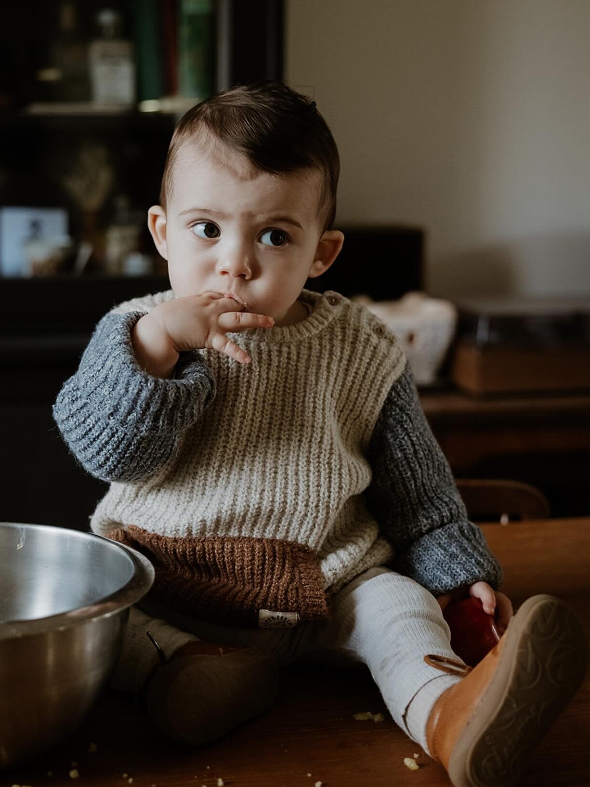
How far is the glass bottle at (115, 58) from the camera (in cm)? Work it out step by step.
Endpoints: (109, 8), (114, 107)
Physical span ≈ 22.7 cm
Span in pixels = √((114 − 109)² + (107 − 8)²) = 99 px
Focal length ≈ 1010 px
Depth = focal length × physical span ÷ span in pixels = 1010 × 22.7 ÷ 99 = 231.6 cm
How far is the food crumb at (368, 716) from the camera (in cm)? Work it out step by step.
Endpoints: (352, 715), (384, 718)
Physical span ≈ 2.7 cm
Span in pixels = √((384 − 352)² + (718 − 715)²) = 32 px
Depth = focal length × physical span ÷ span in pixels = 1010 × 2.7 ÷ 32 = 85.2 cm
